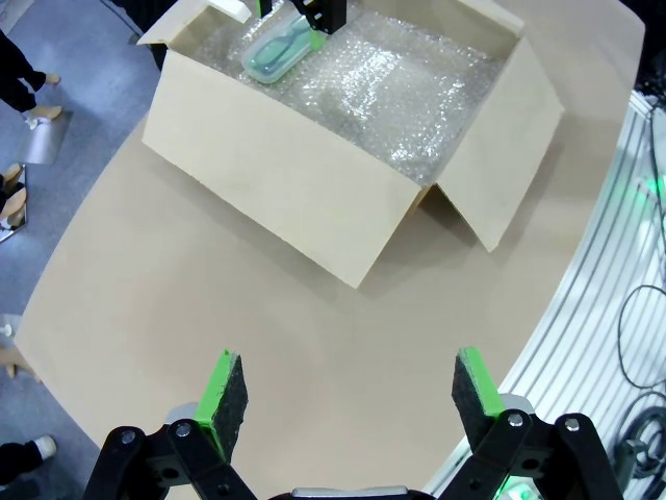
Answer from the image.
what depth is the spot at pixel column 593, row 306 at Roughly 0.552 meters from the viewpoint.
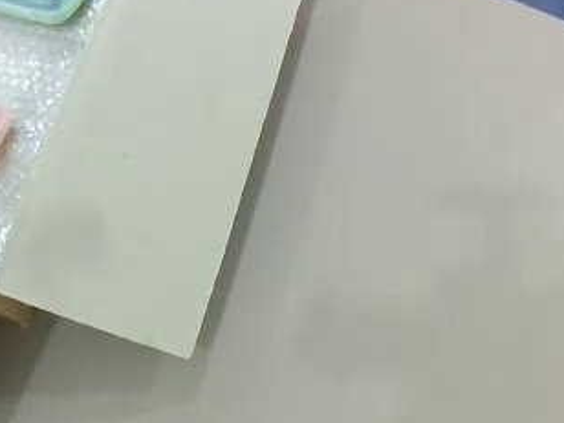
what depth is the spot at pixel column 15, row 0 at Roughly 0.474 meters from the viewpoint.
